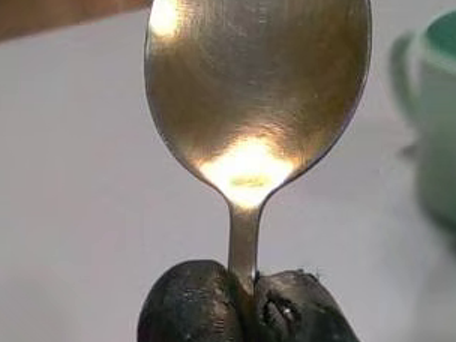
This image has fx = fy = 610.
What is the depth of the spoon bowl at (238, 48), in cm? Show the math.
Actual size ≈ 4.4 cm
Edges: (146, 48), (369, 48)
Size in pixels = 369 - 146 = 223 px
Depth = focal length · actual size / size in pixels = 610 · 4.4 / 223 = 12.0 cm
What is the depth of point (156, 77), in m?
0.12
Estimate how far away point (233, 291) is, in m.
0.09
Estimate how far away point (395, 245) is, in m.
0.28
